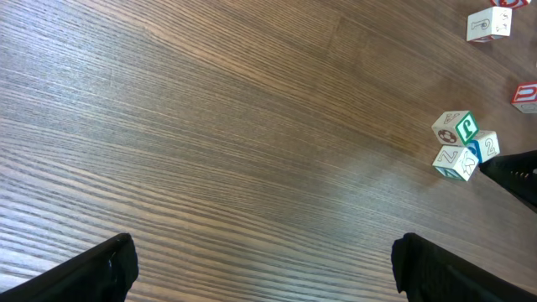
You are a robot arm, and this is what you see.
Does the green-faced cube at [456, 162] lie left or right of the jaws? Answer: Right
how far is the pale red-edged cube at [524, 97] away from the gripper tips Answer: 44.0 centimeters
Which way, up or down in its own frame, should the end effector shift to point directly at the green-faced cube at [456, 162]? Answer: Down
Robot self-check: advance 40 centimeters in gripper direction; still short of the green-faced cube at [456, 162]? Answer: No
